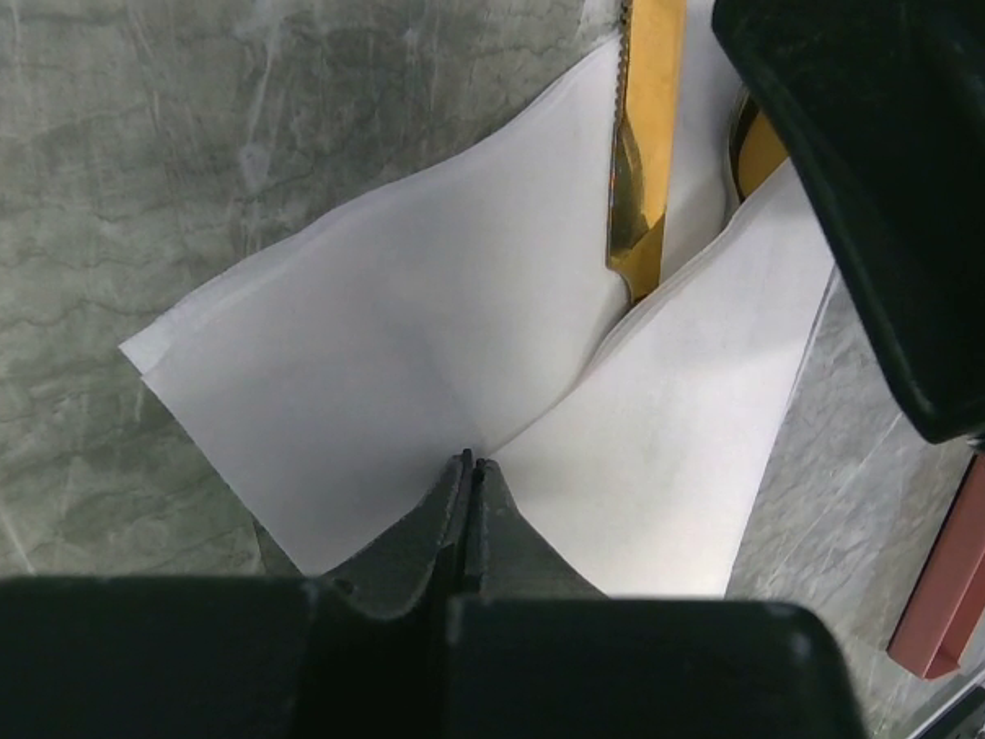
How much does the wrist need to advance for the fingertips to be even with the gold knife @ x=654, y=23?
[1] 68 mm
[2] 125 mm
1
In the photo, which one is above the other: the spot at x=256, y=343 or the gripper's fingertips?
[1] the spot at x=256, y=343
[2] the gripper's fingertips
1
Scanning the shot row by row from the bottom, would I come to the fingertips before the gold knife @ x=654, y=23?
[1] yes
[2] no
1
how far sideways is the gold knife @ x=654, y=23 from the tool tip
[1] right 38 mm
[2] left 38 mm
1
